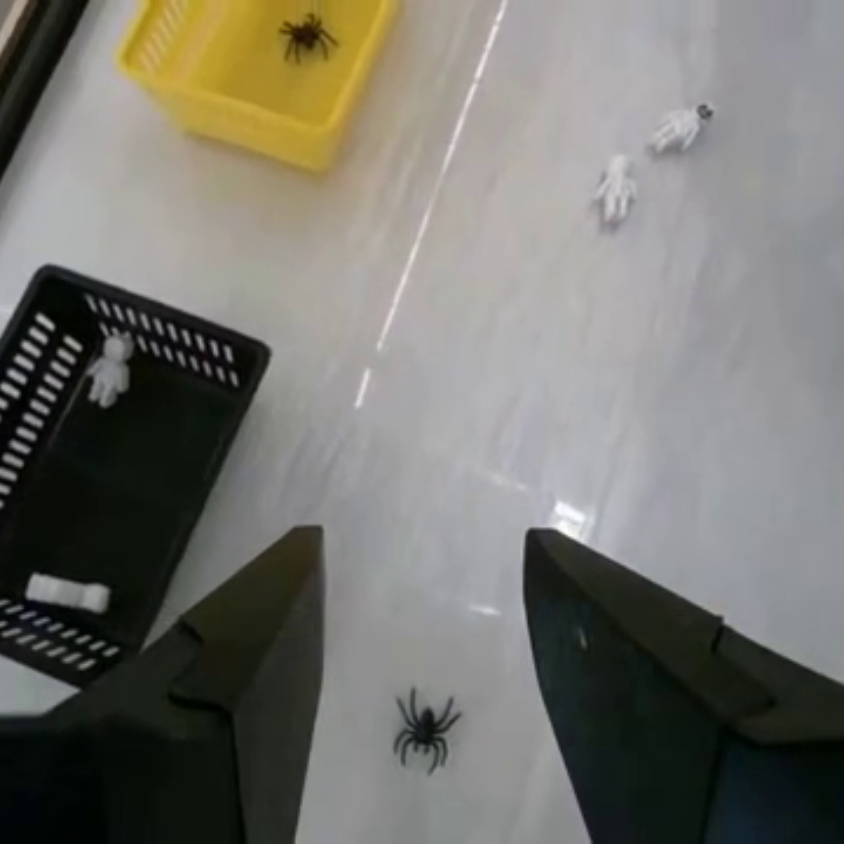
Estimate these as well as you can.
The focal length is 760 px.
The lateral offset of the black basket at (71, 470) from the gripper fingertips is 15 cm left.
In the comparison of the yellow basket at (270, 69) and the spider at (420, 727), the gripper's nearest is the spider.
The forward distance from the fingertips along the approach axis to the black basket at (71, 470) is 24 cm.
